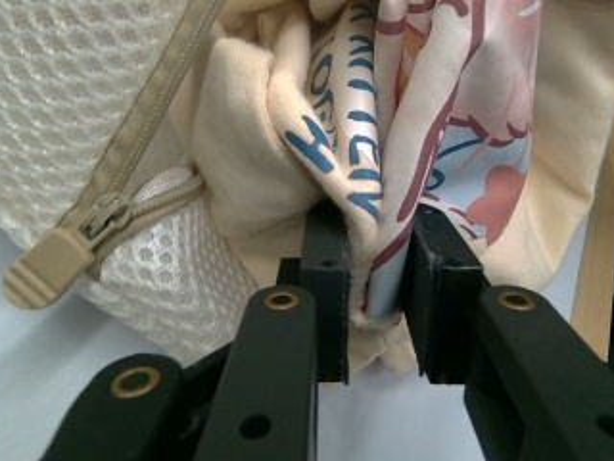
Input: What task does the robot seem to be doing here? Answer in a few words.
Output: Moving clothing at a mesh bag
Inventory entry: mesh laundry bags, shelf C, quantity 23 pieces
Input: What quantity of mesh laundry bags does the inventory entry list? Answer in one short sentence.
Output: The entry lists 23 pieces.
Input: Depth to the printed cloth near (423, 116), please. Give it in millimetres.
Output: 81 millimetres
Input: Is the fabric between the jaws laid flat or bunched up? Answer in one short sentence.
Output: The fabric is bunched up.
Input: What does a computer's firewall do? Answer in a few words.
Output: Filters network traffic
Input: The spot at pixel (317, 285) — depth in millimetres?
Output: 74 millimetres
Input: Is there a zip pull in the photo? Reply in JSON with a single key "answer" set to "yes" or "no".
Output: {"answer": "yes"}
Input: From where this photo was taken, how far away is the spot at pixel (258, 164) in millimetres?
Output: 90 millimetres
